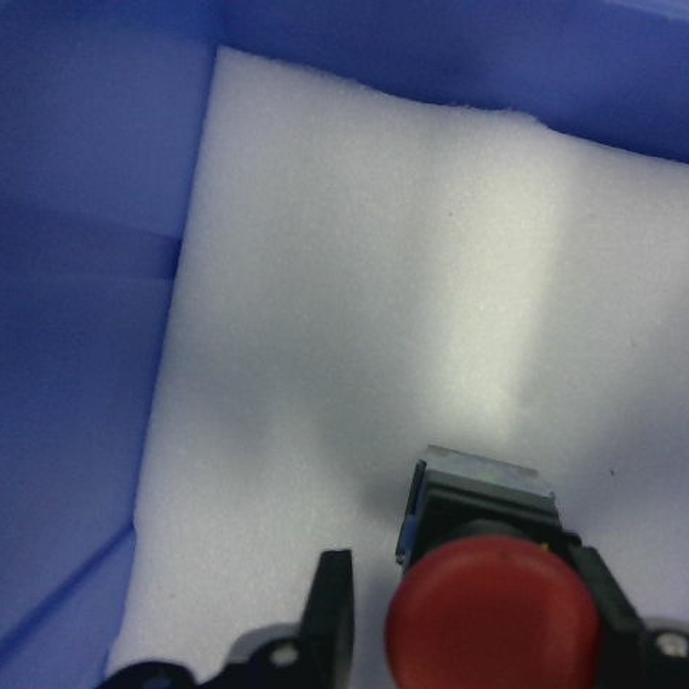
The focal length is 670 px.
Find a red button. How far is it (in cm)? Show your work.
Position in the image: (493, 613)
Opposite edges: (389, 612), (596, 612)
Size in the image = 596 - 389 = 207 px
Real size: about 4.0 cm
Distance from the camera = focal length * real size / size in the image = 670 * 4.0 / 207 = 12.9 cm
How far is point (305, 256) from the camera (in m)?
0.188
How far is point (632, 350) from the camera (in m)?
0.194
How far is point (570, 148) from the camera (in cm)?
18.8
